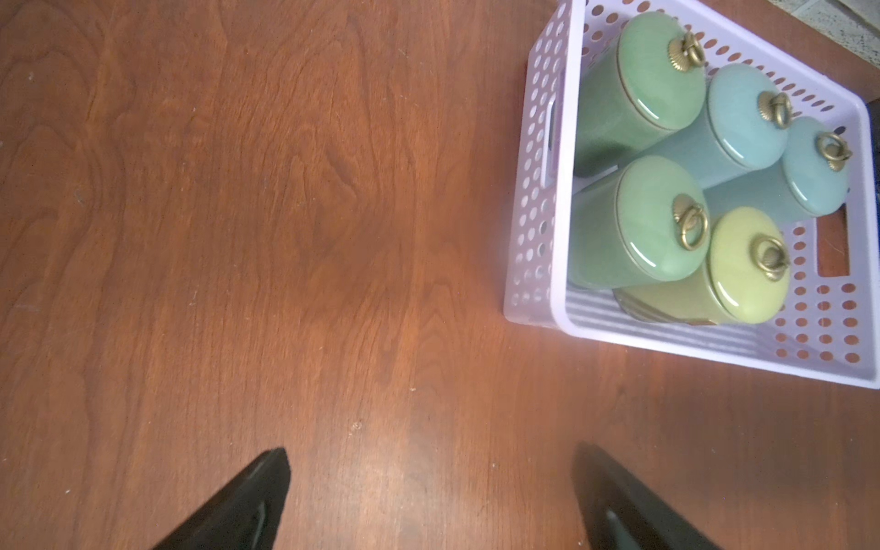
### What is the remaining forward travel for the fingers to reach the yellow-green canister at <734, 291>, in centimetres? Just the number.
12.2

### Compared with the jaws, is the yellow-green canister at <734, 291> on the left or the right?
right

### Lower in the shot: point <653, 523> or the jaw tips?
point <653, 523>

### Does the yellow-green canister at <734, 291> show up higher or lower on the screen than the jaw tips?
higher

